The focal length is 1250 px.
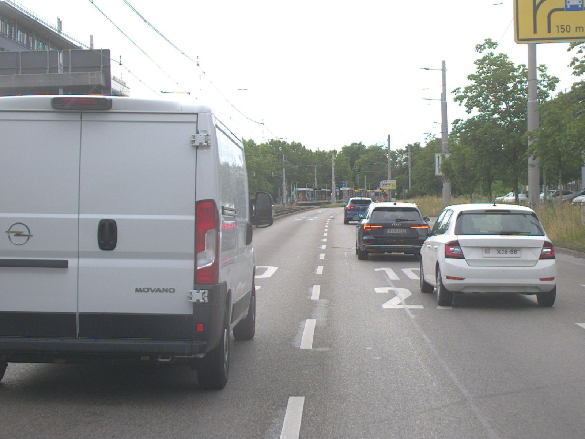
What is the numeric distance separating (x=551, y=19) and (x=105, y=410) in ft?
74.4

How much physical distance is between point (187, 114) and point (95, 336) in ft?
5.15

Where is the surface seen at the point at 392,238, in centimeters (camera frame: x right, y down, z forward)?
(235, 44, 2942)

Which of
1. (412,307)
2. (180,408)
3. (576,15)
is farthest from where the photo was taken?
(576,15)

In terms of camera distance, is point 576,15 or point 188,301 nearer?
point 188,301

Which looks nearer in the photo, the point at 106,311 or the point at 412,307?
the point at 106,311

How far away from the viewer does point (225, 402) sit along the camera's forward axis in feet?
29.6

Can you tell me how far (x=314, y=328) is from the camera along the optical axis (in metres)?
14.1

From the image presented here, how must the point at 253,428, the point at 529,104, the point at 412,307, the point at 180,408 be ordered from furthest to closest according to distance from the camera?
the point at 529,104
the point at 412,307
the point at 180,408
the point at 253,428

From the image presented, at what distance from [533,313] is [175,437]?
963 centimetres

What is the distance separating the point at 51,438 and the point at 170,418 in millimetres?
868

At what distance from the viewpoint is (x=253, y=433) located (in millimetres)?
7983

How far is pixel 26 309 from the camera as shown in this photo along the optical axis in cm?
832

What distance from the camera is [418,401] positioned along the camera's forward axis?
367 inches

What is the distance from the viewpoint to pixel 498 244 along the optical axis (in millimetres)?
16566

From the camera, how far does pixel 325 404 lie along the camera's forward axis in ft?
29.9

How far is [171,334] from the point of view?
8.20 metres

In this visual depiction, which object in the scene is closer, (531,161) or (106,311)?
(106,311)

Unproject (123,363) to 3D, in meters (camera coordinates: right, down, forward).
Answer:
(-1.11, 0.93, 8.19)

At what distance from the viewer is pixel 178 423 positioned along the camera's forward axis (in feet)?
27.0

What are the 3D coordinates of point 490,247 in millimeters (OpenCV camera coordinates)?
(2632, 374, 16601)

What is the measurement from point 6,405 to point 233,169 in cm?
249

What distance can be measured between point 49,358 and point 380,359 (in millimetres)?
4315
